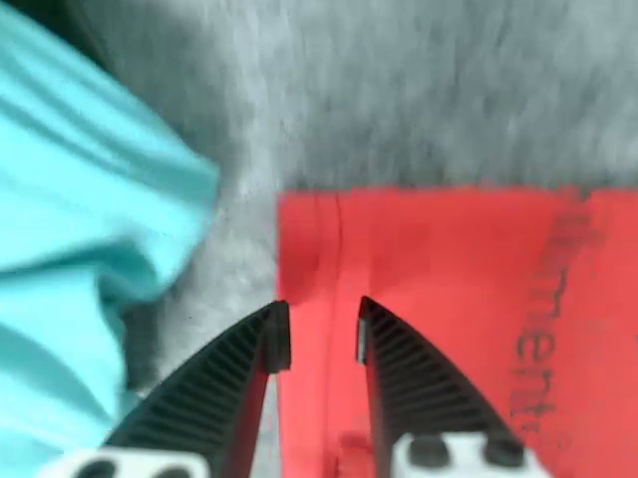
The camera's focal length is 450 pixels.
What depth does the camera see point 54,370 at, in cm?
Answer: Approximately 10.6 cm.
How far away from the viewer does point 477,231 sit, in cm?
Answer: Approximately 14.1 cm.
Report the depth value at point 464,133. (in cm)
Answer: Approximately 13.6 cm.
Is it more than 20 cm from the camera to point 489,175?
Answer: No.
